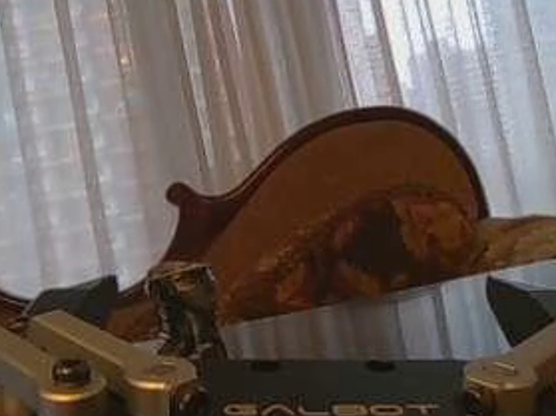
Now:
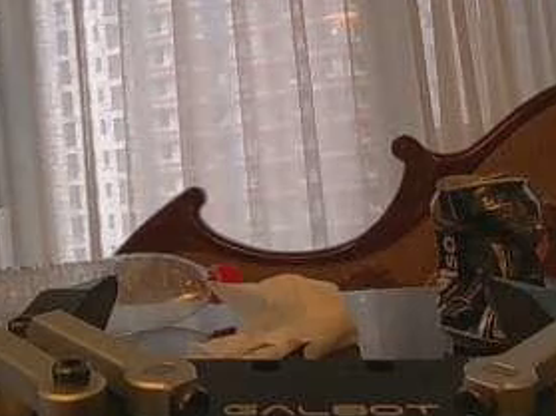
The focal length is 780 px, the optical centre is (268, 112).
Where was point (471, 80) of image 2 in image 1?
[239, 122]
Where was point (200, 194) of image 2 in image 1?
out of view
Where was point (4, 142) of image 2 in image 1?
out of view
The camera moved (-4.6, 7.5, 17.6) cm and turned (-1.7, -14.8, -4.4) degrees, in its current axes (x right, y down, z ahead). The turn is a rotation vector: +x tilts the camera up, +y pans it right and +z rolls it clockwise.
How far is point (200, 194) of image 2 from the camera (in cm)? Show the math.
In image 1: out of view, so can't triangulate
Depth by eye ≈ 202.0 cm
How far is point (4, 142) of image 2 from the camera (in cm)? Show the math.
In image 1: out of view, so can't triangulate
Depth by eye ≈ 276.5 cm
